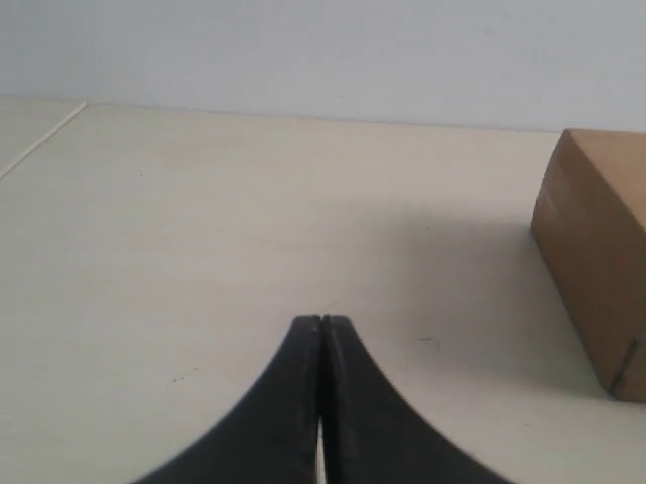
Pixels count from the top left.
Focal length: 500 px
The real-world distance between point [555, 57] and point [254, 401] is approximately 26 inches.
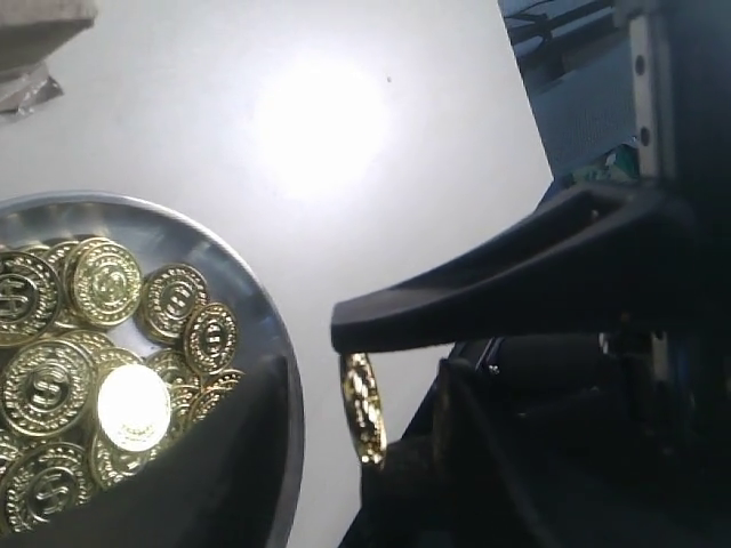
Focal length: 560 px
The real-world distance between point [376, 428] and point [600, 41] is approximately 70 inches.
